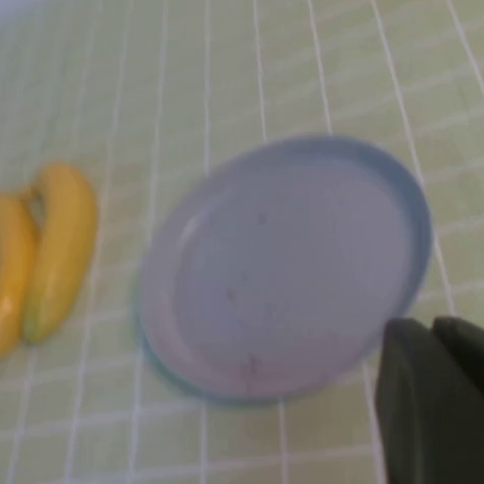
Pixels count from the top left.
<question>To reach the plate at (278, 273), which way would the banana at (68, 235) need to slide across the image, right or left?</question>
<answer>Right.</answer>
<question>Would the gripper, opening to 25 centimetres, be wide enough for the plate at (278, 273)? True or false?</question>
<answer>True.</answer>
